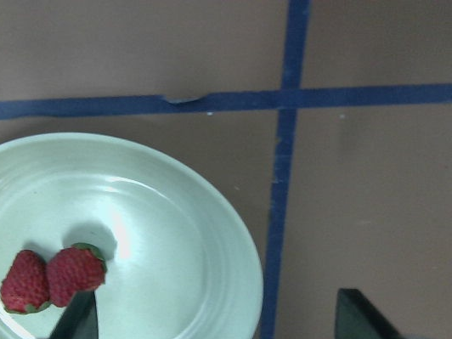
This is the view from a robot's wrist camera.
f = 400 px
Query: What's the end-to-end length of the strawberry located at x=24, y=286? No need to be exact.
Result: 0.04 m
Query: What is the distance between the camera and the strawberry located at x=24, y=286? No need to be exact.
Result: 0.22 m
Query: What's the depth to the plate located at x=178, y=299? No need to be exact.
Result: 0.25 m
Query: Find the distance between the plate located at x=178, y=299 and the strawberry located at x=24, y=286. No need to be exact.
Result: 0.09 m
